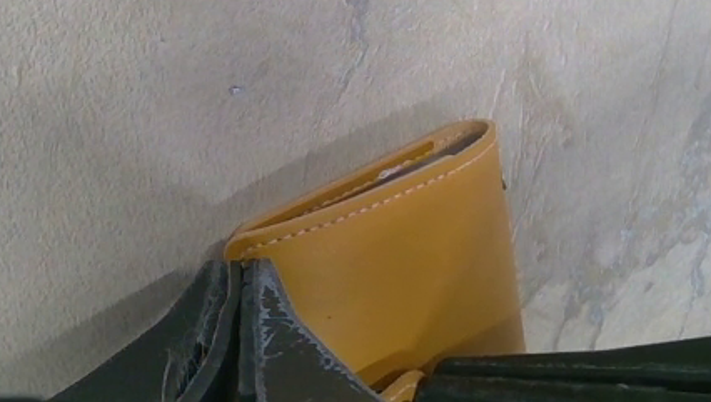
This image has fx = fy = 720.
Which of the two, pixel (383, 326) or pixel (630, 192), is further from the camera? pixel (630, 192)
Let me know the depth of pixel (411, 199). Write numbers in words. sixteen centimetres
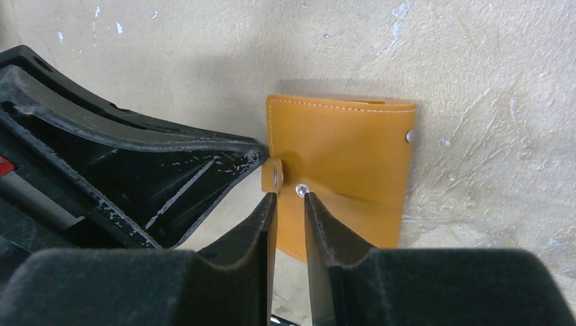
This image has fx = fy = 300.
Which of the two, pixel (480, 117) or pixel (337, 80), is further from the camera? pixel (337, 80)
Let me know the depth of pixel (35, 269). Write numbers in words. three centimetres
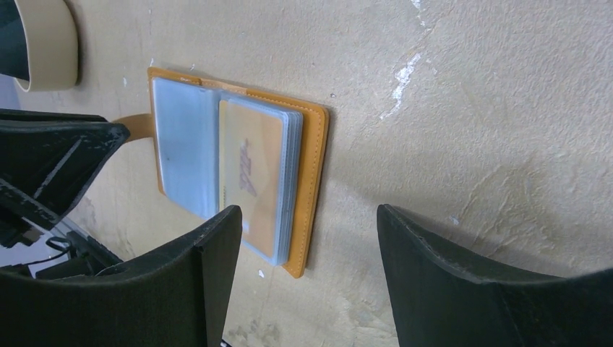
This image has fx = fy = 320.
Which of the two, pixel (68, 66) or pixel (476, 53), is further from the camera? pixel (68, 66)
Let me know the depth of pixel (313, 71). Write numbers in words. sixteen centimetres
